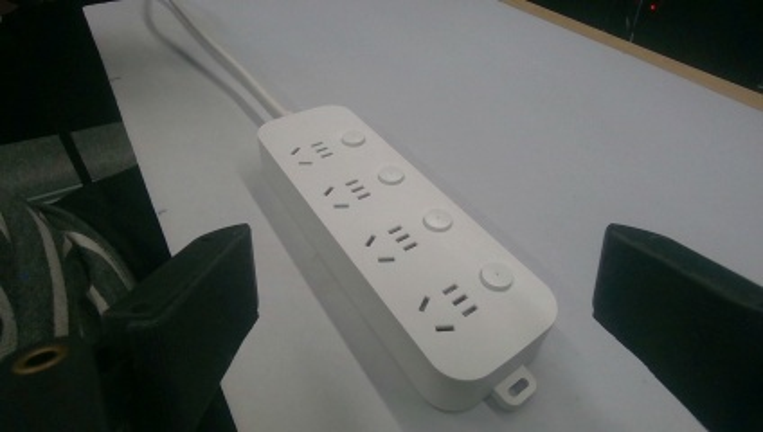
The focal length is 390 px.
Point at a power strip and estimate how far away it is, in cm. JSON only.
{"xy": [456, 306], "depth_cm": 16.7}
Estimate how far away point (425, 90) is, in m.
0.367
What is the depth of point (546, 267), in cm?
22.7
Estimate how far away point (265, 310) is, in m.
0.196
